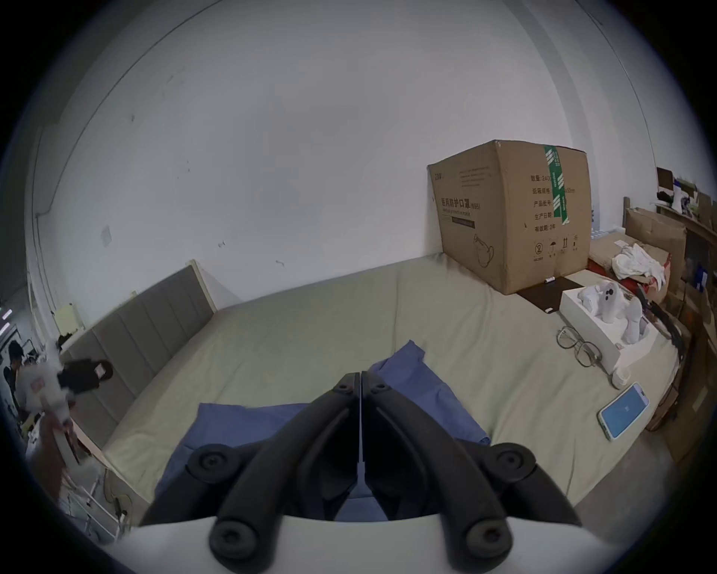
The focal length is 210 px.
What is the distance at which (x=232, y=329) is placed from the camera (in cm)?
87.9

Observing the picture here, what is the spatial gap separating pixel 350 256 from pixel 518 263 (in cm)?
82.9

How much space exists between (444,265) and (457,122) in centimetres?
83.5

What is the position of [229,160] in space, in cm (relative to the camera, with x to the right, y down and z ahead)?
(-72.3, -71.4, 91.3)

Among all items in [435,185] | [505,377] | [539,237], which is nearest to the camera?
[505,377]

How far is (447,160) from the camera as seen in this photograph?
0.759 m

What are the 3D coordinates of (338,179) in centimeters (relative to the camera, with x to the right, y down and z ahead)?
(-10.4, -55.8, 100.2)

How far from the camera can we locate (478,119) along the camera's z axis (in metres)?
0.846

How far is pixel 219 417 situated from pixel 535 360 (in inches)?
30.25

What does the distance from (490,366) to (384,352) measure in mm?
261

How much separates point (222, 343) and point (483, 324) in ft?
3.189

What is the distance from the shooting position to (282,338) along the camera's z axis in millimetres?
712

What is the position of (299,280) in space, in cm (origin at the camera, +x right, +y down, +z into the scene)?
(-34.1, -4.0, 120.4)

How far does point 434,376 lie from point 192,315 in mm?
1274

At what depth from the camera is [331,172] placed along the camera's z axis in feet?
3.232

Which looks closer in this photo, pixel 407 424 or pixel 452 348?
pixel 407 424

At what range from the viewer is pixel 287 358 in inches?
23.41

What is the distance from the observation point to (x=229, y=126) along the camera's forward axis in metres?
0.828

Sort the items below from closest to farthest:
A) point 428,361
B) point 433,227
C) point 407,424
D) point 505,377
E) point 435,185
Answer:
point 407,424, point 505,377, point 428,361, point 435,185, point 433,227

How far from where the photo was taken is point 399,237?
113.2cm

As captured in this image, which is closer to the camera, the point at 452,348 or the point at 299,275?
the point at 452,348

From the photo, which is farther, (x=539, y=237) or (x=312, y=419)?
(x=539, y=237)

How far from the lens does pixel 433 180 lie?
0.989 m
